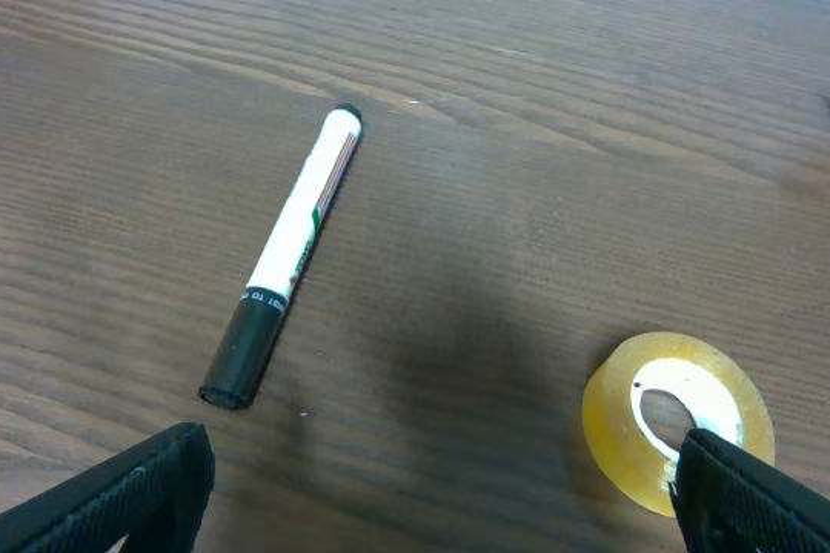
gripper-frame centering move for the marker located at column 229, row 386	left 65 mm and down 26 mm
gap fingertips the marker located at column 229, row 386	88 mm
